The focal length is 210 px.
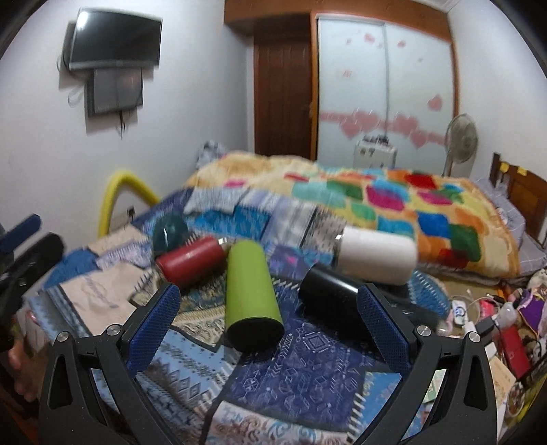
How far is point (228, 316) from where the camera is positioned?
21.2 centimetres

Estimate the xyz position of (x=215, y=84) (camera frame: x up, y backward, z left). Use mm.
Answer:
(1492, -1801, 546)

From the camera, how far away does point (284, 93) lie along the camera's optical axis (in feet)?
7.676

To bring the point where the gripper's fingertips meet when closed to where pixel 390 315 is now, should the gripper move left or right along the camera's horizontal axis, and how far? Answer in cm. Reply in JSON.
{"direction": "right", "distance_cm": 5.4}

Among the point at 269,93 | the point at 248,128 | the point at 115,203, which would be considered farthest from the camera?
the point at 248,128

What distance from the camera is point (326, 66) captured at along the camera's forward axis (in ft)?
5.120

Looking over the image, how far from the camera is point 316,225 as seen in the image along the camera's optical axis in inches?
23.35

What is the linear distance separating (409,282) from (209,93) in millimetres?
2216

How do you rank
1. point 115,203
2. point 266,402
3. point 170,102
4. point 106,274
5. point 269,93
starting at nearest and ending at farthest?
point 266,402, point 106,274, point 115,203, point 170,102, point 269,93

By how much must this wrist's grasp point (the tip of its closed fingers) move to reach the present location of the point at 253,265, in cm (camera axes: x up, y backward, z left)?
(-1.5, -15.4, 2.0)

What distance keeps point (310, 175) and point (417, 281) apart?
62.1 cm

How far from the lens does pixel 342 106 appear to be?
172.1cm

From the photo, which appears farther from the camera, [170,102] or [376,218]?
[170,102]

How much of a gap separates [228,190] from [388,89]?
1.890 meters

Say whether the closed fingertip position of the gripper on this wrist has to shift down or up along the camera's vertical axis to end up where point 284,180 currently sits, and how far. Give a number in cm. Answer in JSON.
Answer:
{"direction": "up", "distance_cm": 19.7}

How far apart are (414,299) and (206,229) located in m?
0.581

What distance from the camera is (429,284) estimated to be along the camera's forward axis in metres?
0.344

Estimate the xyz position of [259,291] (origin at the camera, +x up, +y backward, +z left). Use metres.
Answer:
(-0.073, -0.234, 0.010)

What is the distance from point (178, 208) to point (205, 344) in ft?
2.114

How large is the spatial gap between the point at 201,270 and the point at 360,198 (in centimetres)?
60.1

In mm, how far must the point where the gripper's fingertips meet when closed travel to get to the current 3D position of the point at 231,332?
110

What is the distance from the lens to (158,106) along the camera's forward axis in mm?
1232

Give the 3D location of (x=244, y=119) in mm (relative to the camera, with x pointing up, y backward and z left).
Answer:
(1451, -2582, 316)

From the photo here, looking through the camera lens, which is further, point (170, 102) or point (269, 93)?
point (269, 93)

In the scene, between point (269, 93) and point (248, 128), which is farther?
point (248, 128)

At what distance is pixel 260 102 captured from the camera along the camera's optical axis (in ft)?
8.183

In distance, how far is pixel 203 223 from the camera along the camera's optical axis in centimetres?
66.0
